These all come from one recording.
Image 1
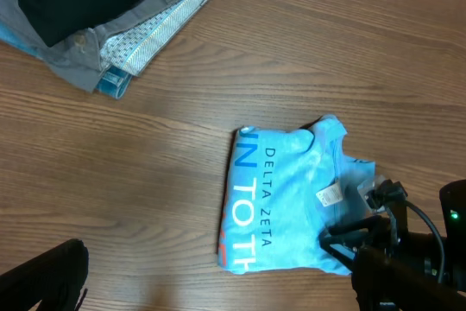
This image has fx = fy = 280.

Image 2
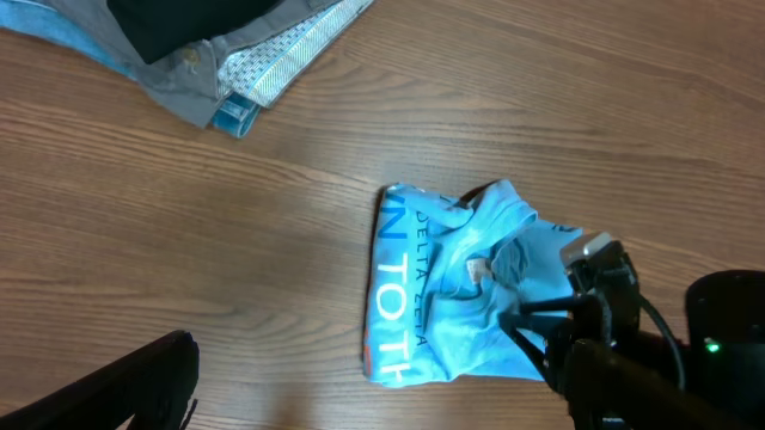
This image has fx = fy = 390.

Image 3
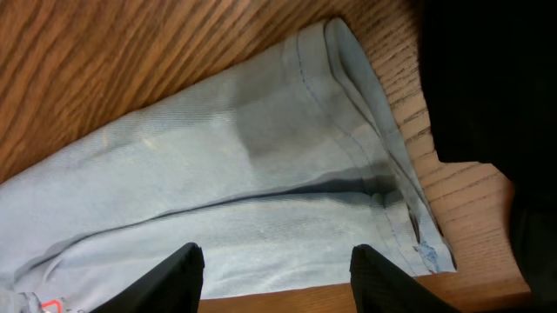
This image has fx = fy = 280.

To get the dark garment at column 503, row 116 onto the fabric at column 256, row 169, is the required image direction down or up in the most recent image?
Down.
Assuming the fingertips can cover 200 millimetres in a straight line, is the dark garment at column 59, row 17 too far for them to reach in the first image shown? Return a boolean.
True
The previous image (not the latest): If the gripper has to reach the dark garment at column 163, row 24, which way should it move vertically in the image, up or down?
Up.
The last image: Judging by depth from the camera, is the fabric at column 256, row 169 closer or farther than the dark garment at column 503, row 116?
Farther.
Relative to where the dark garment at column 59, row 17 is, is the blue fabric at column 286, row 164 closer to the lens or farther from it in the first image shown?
Farther.
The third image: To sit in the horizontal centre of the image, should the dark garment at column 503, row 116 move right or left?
Left.
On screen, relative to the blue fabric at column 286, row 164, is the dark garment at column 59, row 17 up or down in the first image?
Up.
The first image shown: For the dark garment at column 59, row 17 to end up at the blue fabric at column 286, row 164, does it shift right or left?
Right.
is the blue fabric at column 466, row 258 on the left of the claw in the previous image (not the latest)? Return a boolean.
False
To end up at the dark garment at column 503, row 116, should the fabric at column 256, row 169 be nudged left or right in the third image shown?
Right.
